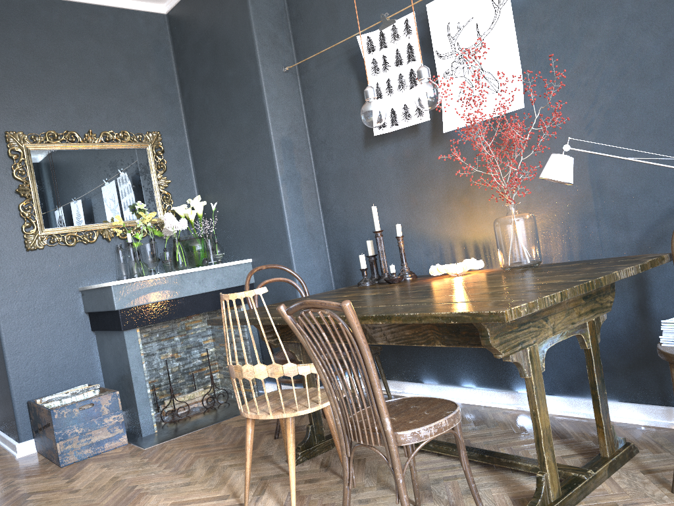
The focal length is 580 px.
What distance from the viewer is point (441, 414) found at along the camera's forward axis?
1767 millimetres

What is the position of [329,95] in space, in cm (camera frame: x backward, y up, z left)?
(-369, 105, 5)

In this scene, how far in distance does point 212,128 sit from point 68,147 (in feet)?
3.21

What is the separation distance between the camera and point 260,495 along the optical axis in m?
2.39

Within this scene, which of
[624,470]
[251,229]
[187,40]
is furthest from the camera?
[187,40]

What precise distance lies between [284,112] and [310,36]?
1.67 feet

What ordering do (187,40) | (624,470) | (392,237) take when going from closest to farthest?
(624,470)
(392,237)
(187,40)

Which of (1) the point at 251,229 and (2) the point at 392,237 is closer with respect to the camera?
(2) the point at 392,237

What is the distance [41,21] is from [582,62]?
11.3 feet

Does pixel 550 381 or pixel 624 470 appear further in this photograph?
pixel 550 381

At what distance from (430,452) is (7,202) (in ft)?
9.86

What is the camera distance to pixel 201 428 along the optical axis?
11.6 ft

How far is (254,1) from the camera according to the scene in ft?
12.2

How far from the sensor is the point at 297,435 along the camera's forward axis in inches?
122

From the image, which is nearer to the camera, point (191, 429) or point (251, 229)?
point (191, 429)

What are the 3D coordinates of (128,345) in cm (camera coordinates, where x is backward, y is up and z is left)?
(-356, -51, 127)

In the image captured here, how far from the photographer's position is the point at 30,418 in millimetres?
3639

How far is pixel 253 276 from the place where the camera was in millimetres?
4109

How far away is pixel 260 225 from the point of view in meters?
3.95

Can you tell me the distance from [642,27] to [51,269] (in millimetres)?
3572

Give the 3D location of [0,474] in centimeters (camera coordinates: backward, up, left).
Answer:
(-332, -120, 191)

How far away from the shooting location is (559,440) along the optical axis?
2.44m

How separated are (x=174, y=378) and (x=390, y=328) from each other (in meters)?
2.61
